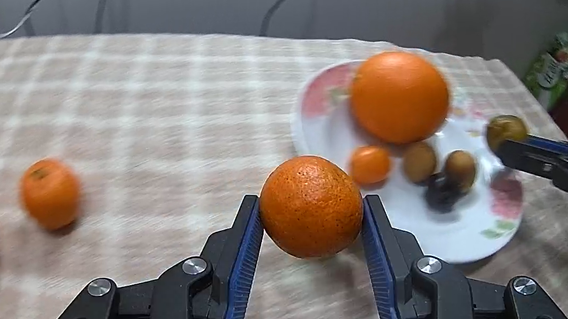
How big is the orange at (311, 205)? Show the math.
True span ≈ 3.7 cm
Opposite edges: (311, 155), (311, 258)
Span in pixels = 258 - 155 = 103 px
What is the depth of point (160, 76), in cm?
24.0
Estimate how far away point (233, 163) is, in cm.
20.1
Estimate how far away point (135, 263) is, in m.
0.14
